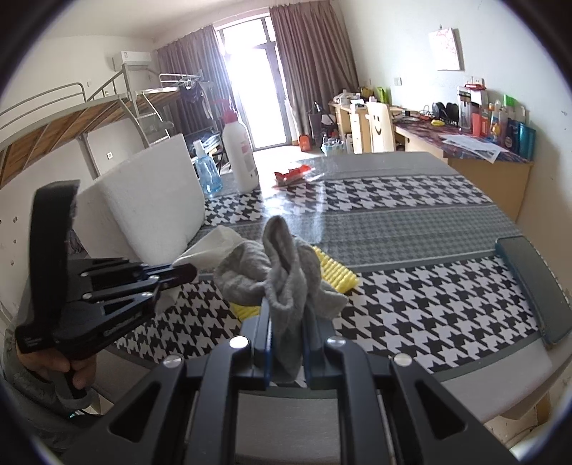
Of the spot at 306,195 and the spot at 389,80, which one is farther from the camera?
the spot at 389,80
Quick one: depth of the spot at 381,306?
~17.9 centimetres
How far is the spot at 474,221 beyond the spot at 114,204 as seen from the camera?
~5.0 centimetres
Estimate, in the real 3D scene, the distance from the spot at 114,204 to the spot at 474,221.
~46.6 centimetres
